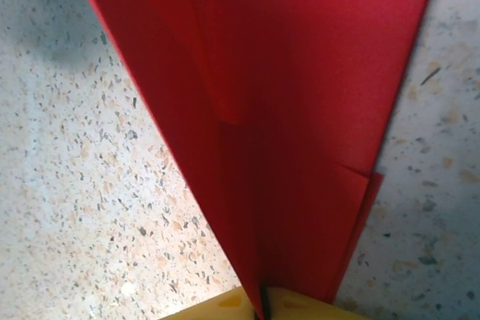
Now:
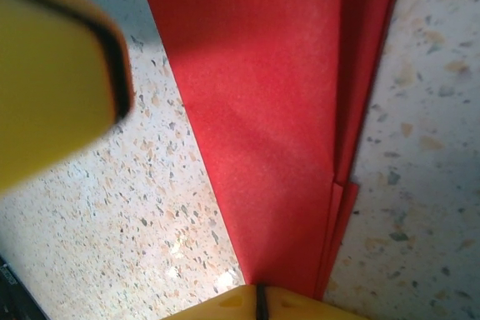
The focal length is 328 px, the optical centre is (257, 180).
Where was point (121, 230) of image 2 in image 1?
[111, 238]
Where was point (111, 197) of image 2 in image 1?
[106, 202]
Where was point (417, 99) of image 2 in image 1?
[460, 137]
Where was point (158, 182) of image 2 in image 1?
[170, 191]
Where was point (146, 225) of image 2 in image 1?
[144, 235]
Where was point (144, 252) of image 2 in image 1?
[136, 264]
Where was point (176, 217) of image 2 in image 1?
[183, 228]
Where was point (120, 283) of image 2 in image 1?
[96, 296]
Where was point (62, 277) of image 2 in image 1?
[19, 287]
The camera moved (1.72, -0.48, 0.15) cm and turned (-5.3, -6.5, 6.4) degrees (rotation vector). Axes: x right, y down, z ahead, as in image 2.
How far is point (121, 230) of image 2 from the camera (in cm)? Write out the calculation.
In image 1: (111, 238)
Lens distortion: small
Without the rotation = (111, 238) rotated by (5.3, 6.5, -6.4) degrees = (160, 218)
Parallax in x = 160 - 121 = 39 px
Pixels from centre = 160 - 257 = -97 px
Depth = (focal length * move right - pixels from centre * move ahead) / parallax = (328 * 1.72 - (-97) * 0.15) / 39 = (564.16 - (-14.55)) / 39 = 578.71 / 39 = 14.8 cm
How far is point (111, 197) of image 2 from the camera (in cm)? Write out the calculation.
In image 1: (106, 202)
Lens distortion: small
Without the rotation = (106, 202) rotated by (5.3, 6.5, -6.4) degrees = (151, 185)
Parallax in x = 151 - 111 = 40 px
Pixels from centre = 151 - 257 = -106 px
Depth = (focal length * move right - pixels from centre * move ahead) / parallax = (328 * 1.72 - (-106) * 0.15) / 40 = (564.16 - (-15.9)) / 40 = 580.06 / 40 = 14.5 cm
